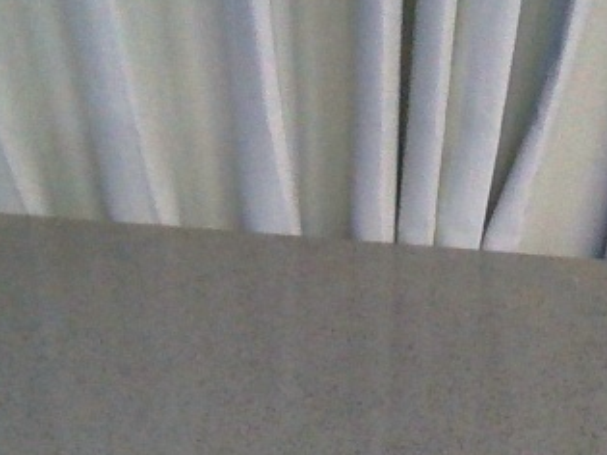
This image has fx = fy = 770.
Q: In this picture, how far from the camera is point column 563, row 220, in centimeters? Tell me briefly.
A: 64.8 cm, roughly.
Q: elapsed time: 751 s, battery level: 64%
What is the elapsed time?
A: The elapsed time is 751 s.
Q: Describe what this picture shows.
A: A plain grey speckled surface fills the lower part of the view, with pale, folded fabric hanging behind it.
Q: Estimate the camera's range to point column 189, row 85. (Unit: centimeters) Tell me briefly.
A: Approximately 69.3 cm.
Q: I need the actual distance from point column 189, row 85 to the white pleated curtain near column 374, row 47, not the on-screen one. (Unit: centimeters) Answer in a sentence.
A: That's roughly 17.7 cm.
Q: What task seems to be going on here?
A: No task is evident, as nothing is being handled in view.
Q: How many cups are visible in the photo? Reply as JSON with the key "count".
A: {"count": 0}
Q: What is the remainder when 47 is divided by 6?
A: The remainder is 5.
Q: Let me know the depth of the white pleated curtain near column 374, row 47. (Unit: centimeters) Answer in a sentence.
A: I'd estimate 60.6 cm.
